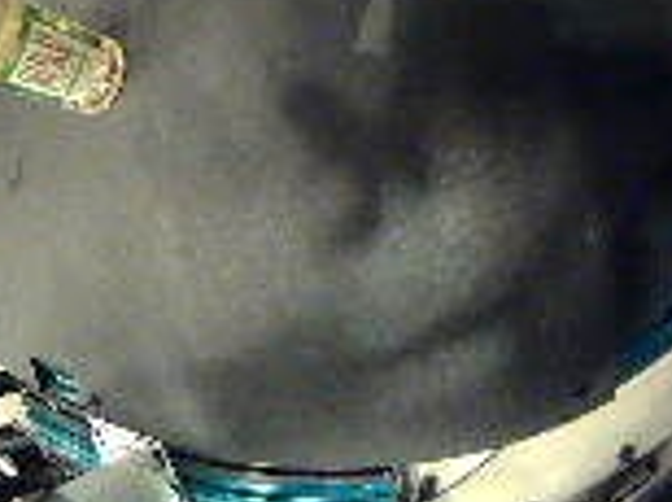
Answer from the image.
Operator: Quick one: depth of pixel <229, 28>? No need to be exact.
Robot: 19cm.
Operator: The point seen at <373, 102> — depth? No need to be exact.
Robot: 18cm.
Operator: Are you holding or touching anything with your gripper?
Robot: I can't see anything clearly held or touched by my gripper.
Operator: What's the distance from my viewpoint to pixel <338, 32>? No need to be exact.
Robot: 17cm.
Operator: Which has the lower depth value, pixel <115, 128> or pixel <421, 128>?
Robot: Pixel <421, 128>.
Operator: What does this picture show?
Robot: A blurry, mostly bare grey surface with dark shadows on it, a patterned object at the upper left, and blue and pale parts along the bottom edge.
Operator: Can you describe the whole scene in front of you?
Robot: Most of my view is a plain grey surface, lighter on the left and falling into dark shadow on the right. A small yellowish object with a red and green pattern pokes in at the upper left. Shiny blue, black and pale parts curve along the bottom, and the image is quite blurry.
